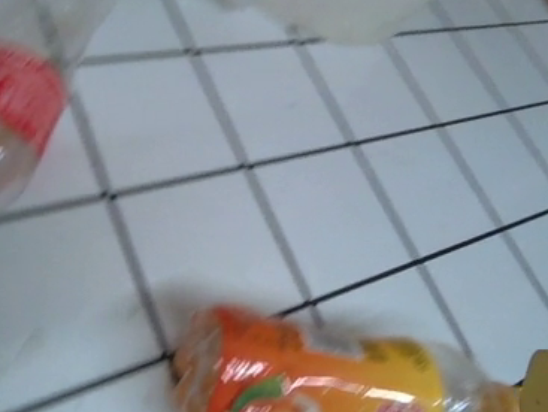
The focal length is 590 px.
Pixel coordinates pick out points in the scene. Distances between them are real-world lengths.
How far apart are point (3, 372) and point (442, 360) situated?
22.7cm

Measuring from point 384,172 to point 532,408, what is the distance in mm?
369

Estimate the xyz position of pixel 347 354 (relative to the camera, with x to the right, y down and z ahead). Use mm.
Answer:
(36, 73, 302)

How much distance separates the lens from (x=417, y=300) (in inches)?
16.41

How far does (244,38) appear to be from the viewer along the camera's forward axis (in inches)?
18.11

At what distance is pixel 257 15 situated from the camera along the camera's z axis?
1.571 ft

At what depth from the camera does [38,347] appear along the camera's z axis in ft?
0.96

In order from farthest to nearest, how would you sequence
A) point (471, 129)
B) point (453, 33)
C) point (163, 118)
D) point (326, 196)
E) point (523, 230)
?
point (453, 33) → point (471, 129) → point (523, 230) → point (326, 196) → point (163, 118)

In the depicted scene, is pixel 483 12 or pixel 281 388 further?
pixel 483 12

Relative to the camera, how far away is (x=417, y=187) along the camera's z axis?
46.9 centimetres

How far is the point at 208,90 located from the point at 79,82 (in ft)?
0.30

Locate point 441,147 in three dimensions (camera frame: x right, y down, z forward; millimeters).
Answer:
(139, -50, 504)

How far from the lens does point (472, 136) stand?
529 mm

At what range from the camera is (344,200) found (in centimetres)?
42.9

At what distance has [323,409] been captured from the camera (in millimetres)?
285

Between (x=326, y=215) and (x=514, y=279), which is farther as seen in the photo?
(x=514, y=279)

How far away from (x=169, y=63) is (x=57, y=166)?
121 mm

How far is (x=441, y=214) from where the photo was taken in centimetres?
46.6

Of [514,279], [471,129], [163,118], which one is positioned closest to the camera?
[163,118]

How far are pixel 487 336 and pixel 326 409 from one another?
19.1 centimetres

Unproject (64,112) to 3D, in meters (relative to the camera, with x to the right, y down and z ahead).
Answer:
(-0.132, -0.059, 0.359)

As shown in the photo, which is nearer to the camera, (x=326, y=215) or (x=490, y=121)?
(x=326, y=215)
